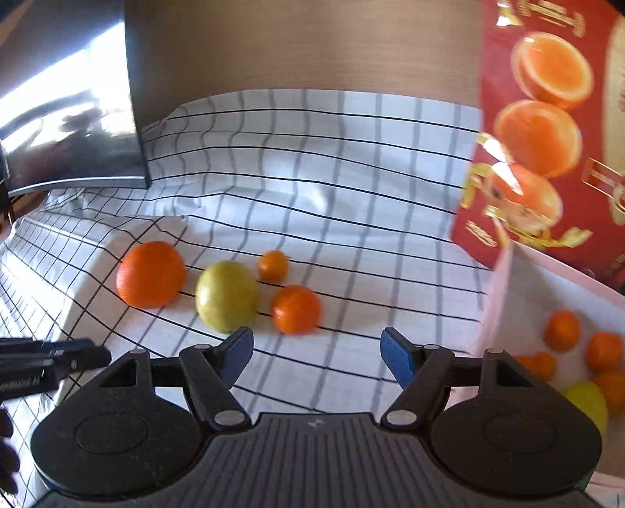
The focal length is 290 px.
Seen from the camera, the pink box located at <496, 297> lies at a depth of 208 millimeters.
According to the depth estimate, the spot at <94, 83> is 237 millimeters from the camera.
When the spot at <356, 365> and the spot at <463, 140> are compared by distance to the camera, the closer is the spot at <356, 365>.
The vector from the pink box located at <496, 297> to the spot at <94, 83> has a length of 503 millimeters.
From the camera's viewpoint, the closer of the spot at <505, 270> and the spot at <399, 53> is the spot at <505, 270>.
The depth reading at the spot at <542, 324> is 236 millimeters.
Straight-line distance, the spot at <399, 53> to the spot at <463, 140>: 129 millimeters.
